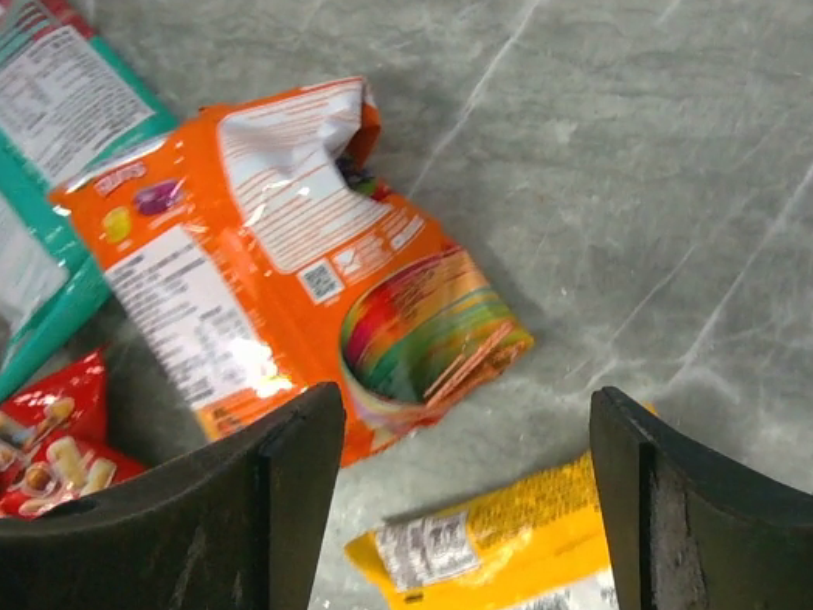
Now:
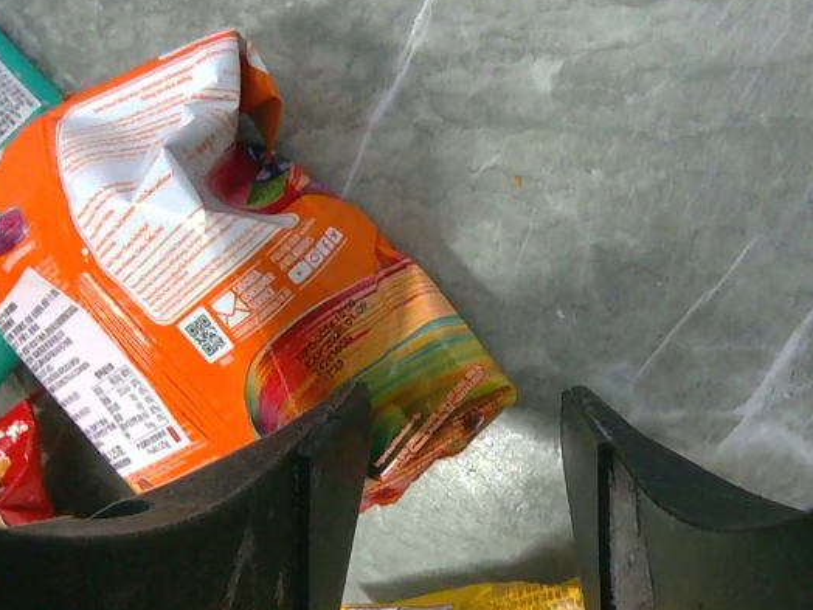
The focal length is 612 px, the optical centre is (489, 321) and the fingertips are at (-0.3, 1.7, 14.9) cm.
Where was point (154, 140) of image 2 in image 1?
[298, 142]
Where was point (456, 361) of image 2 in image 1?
[492, 318]
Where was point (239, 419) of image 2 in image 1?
[330, 350]
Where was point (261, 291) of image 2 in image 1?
[372, 250]
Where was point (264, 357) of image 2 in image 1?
[365, 299]
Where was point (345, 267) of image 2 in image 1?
[424, 243]
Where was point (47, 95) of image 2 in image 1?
[157, 106]
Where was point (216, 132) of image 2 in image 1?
[345, 142]
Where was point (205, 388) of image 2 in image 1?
[306, 324]
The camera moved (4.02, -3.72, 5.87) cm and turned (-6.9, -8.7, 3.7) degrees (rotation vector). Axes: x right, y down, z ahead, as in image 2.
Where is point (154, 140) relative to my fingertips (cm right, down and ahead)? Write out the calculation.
In image 1: (298, 142)
Lens distortion: small
Corrected for the turn = (298, 142) rotated by (6.9, 8.7, -3.7) degrees = (377, 77)
Shift in x = 377 - 154 = 223 px
Pixels from centre = 377 - 489 = -112 px
Depth = (focal length * move right - pixels from centre * move ahead) / shift = (612 * 4.02 - (-112) * 5.87) / 223 = (2460.24 - (-657.44)) / 223 = 3117.68 / 223 = 14.0 cm
Right of the camera = (x - centre x) * depth / focal length = (154 - 489) * 14.0 / 612 = -7.7 cm
Down from the camera = (y - centre y) * depth / focal length = (140 - 321) * 14.0 / 612 = -4.1 cm
From the fingertips = (right, down, depth) - fingertips = (-7.7, -4.1, 14.0) - (-0.3, 1.7, 14.9) = (-7.4, -5.8, -0.9) cm
Between the fingers? no
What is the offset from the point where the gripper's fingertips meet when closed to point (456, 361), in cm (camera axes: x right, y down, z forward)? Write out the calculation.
In image 1: (492, 318)
Lens distortion: small
Corrected for the turn = (492, 318) rotated by (6.9, 8.7, -3.7) degrees = (584, 240)
Shift in x = 584 - 456 = 128 px
Pixels from centre = 584 - 489 = 95 px
Depth = (focal length * move right - pixels from centre * move ahead) / shift = (612 * 4.02 - 95 * 5.87) / 128 = (2460.24 - 557.65) / 128 = 1902.59 / 128 = 14.9 cm
Right of the camera = (x - centre x) * depth / focal length = (456 - 489) * 14.9 / 612 = -0.8 cm
Down from the camera = (y - centre y) * depth / focal length = (361 - 321) * 14.9 / 612 = 1.0 cm
From the fingertips = (right, down, depth) - fingertips = (-0.8, 1.0, 14.9) - (-0.3, 1.7, 14.9) = (-0.5, -0.7, 0.0) cm
Between the fingers? yes
